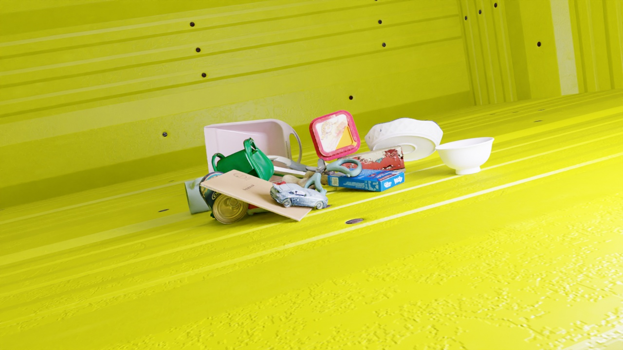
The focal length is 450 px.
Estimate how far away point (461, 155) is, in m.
0.910
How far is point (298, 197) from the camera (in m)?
0.858
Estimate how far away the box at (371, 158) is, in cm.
114.6
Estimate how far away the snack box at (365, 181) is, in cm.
100.5
